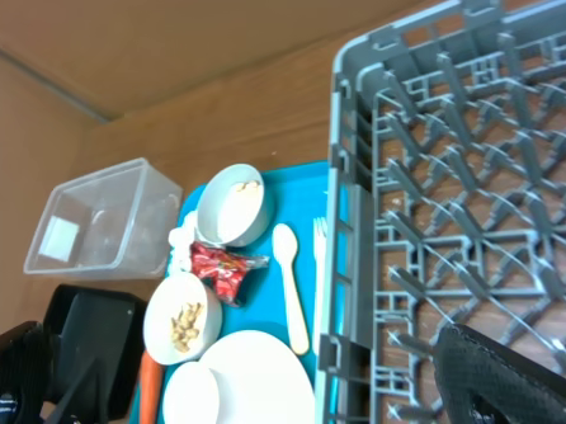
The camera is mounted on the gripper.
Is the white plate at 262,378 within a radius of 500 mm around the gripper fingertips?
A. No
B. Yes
B

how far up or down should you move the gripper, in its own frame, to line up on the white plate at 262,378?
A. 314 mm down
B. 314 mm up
A

